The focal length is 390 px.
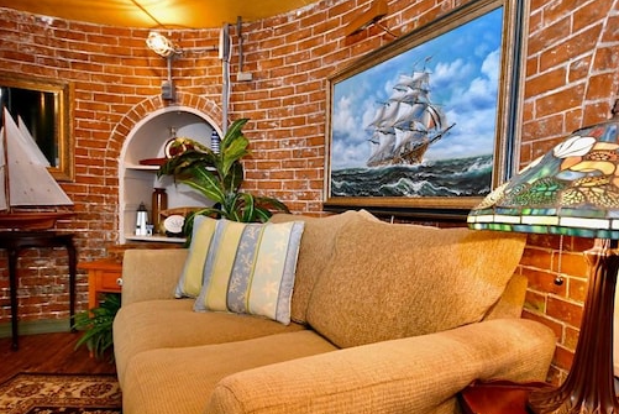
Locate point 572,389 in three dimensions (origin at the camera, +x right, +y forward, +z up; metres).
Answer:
(0.49, 0.70, -0.34)

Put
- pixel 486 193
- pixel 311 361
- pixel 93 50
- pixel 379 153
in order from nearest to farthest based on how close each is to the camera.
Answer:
pixel 311 361, pixel 486 193, pixel 379 153, pixel 93 50

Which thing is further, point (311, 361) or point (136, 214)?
point (136, 214)

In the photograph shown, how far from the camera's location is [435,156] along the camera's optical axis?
1.66 m

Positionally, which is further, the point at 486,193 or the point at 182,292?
the point at 182,292

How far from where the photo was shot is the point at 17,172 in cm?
263

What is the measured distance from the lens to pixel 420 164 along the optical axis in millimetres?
1737

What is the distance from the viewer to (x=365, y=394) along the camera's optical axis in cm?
64

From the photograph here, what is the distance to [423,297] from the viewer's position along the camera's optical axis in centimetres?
106

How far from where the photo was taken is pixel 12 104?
2.81 m

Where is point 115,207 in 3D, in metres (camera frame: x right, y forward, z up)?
(-1.53, 3.06, 0.00)

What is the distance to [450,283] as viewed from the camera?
40.1 inches

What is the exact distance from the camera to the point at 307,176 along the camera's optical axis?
2.53 m

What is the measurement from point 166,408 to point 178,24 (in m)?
2.83

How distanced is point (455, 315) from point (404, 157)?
38.6 inches

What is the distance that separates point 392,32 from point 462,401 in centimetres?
175

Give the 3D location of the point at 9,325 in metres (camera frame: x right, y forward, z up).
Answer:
(-2.20, 2.82, -0.87)

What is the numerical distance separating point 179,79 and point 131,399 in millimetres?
2587

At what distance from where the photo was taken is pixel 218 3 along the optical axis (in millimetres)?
2575

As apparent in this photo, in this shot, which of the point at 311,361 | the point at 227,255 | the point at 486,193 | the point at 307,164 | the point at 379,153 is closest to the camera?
the point at 311,361

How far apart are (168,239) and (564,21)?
2665 mm

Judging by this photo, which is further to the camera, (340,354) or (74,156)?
(74,156)

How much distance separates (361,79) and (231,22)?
1280mm
